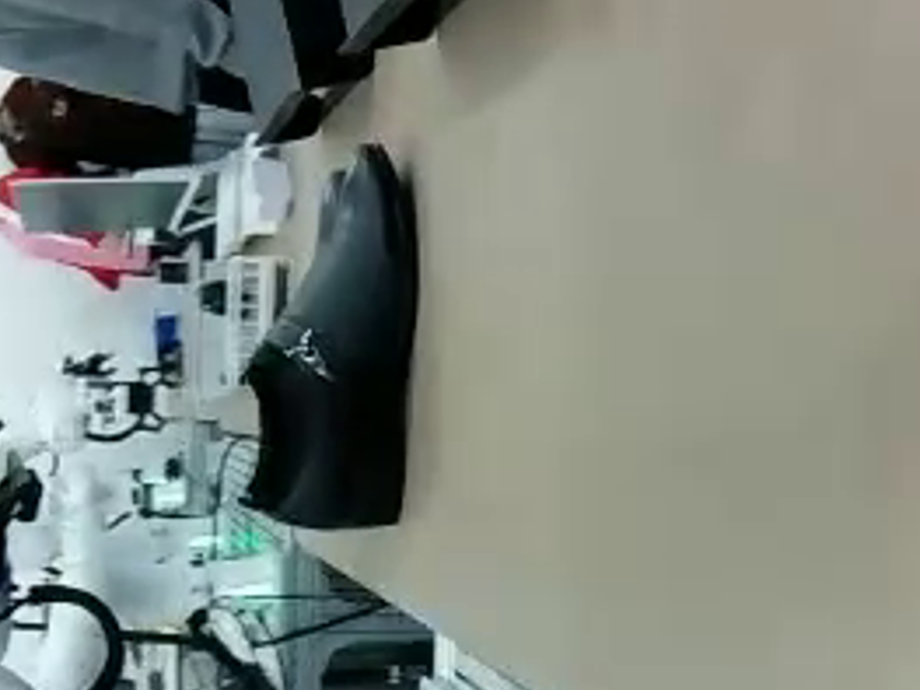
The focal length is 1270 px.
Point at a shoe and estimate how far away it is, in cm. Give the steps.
Location: (330, 352)
Edges: (317, 531), (347, 165)
Apparent size = sqrt((347 - 317)^2 + (531 - 165)^2) = 367 px
True size ≈ 27.0 cm
Distance from the camera = focal length * true size / apparent size = 1270 * 27.0 / 367 = 93.4 cm
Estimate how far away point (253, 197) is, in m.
2.346
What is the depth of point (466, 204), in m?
0.754
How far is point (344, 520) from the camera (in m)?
0.884
